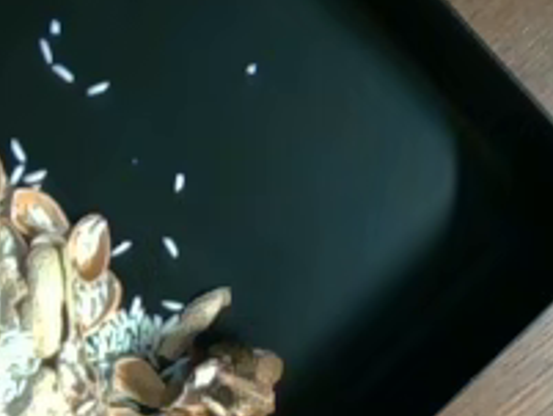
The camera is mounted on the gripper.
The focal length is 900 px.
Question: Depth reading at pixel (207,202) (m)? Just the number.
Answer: 0.275

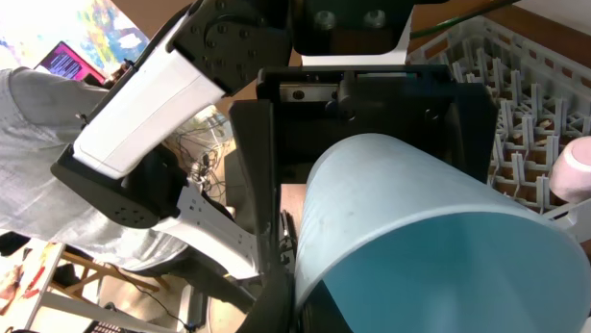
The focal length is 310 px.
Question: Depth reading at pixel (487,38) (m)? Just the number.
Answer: 0.677

